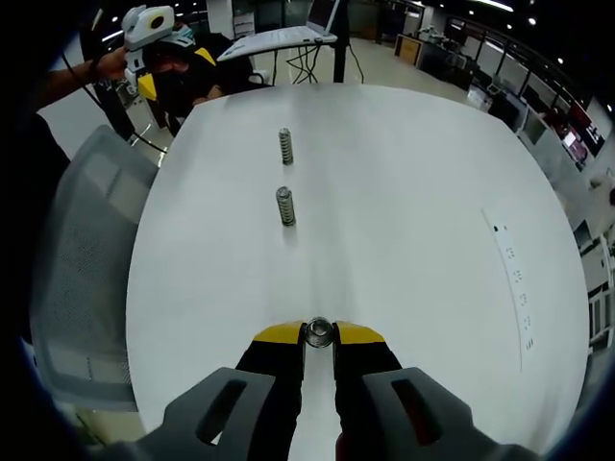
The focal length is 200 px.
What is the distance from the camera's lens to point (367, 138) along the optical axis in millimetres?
321

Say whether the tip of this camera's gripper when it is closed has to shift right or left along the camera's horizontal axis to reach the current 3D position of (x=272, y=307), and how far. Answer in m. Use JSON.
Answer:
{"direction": "left", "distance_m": 0.048}

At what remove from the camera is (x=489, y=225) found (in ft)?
0.808

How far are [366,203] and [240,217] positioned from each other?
16.2cm

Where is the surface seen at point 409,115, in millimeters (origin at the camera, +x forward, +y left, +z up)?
(378, -219, 277)

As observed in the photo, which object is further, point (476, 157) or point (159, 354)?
point (476, 157)

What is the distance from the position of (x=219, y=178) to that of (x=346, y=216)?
0.196 m

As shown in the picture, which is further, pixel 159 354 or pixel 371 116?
pixel 371 116

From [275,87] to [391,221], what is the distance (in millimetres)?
465

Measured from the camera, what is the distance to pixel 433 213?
9.89 inches

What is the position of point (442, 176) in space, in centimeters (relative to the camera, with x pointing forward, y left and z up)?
(28.8, -21.6, 10.0)

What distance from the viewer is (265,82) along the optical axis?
941 millimetres

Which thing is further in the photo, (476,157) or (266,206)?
(476,157)

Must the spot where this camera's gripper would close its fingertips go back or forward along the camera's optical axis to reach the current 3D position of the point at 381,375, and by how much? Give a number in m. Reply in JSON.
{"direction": "back", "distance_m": 0.070}

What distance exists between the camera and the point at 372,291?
0.204 m

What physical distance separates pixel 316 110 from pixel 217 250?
32.9 cm

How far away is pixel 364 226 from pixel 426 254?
0.086m

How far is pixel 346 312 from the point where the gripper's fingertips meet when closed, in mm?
76

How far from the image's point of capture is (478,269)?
0.213 meters

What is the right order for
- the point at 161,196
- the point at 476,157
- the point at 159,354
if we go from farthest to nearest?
the point at 476,157 → the point at 161,196 → the point at 159,354

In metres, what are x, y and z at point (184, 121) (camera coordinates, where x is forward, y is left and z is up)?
(0.739, 0.653, 0.564)

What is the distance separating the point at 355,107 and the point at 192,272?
0.434 meters

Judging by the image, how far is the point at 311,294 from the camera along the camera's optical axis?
20.3 cm

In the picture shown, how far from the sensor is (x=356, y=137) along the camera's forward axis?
32.1cm

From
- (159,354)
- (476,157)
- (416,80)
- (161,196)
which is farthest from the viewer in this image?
(416,80)

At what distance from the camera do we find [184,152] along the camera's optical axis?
0.312 meters

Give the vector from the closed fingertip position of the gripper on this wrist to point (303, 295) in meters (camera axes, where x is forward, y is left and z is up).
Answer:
(0.076, 0.017, 0.000)
